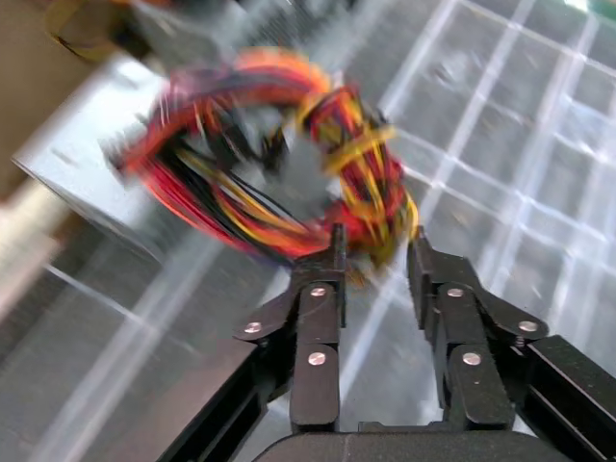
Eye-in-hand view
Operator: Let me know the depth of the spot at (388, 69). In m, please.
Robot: Looks like 0.318 m.
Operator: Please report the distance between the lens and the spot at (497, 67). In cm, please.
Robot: It's about 32.3 cm away.
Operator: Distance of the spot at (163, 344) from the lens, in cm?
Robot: Looks like 24.5 cm.
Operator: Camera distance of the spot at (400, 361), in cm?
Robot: I'd say 24.1 cm.
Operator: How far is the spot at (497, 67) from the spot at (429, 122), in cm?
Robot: Just about 8.3 cm.
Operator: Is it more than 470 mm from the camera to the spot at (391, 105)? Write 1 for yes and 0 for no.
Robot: 0
